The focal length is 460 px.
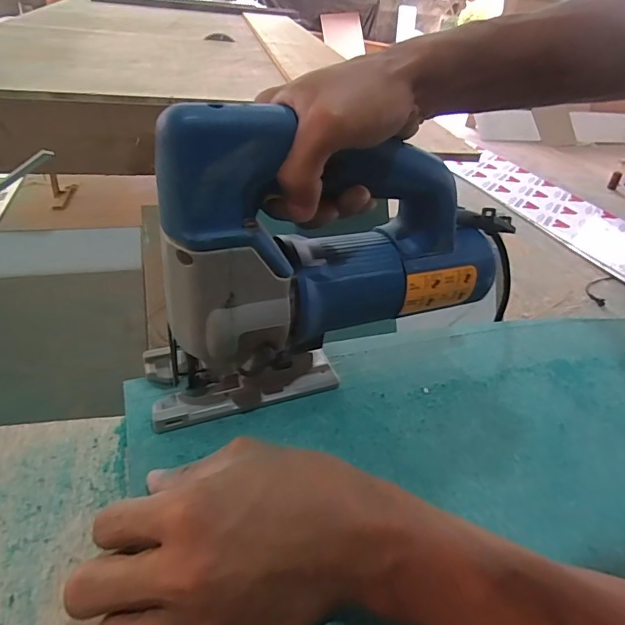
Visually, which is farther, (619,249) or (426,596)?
(619,249)

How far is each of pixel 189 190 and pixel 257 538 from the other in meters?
0.164

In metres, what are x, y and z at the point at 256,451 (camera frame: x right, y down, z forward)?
(-0.029, 0.069, 0.248)

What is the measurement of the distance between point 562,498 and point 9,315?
3.753 ft

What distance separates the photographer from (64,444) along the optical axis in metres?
0.307

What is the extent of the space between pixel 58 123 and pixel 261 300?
3.022 feet

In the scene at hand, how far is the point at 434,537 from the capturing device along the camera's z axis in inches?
8.69

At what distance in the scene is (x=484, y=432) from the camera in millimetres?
344

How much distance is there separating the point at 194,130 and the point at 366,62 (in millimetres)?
104

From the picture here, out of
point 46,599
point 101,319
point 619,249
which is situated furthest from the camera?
point 619,249

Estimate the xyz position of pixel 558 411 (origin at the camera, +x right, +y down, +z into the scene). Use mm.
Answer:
(188, 72, 367)

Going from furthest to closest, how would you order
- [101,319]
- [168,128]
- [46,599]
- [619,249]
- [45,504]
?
[619,249]
[101,319]
[45,504]
[46,599]
[168,128]

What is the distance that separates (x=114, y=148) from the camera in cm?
98.9

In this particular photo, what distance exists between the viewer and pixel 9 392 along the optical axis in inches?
41.96

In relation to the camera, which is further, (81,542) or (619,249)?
(619,249)

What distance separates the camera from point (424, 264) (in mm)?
328

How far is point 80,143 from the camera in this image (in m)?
0.963

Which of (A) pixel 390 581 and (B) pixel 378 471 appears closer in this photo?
(A) pixel 390 581

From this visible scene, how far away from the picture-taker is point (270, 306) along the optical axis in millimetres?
282

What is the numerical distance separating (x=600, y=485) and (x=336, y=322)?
0.667 feet

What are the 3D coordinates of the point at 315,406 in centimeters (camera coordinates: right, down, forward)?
(0.2, 6.5, 34.6)

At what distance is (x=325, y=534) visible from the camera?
0.217 meters

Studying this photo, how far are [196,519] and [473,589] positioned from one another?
4.74 inches
